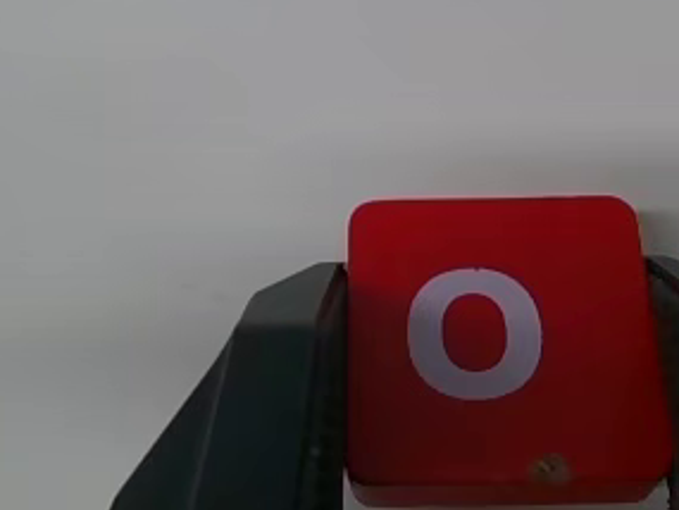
Measured in 3D, the distance from point (670, 465) to point (203, 456) is 0.045 meters.
A straight line from point (642, 449) to point (434, 403) would be 0.020 meters long.
Point (663, 358) lies at roughly 0.088 meters from the camera.
